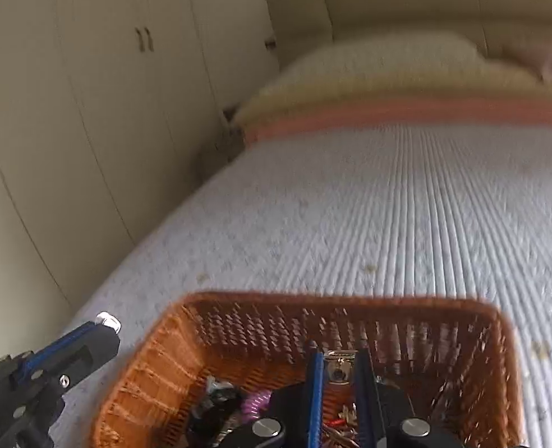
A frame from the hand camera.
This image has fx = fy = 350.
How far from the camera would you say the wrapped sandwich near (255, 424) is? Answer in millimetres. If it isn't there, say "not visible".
not visible

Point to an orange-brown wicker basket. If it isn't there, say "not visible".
(144, 379)

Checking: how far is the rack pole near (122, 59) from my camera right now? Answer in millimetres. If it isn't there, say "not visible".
not visible

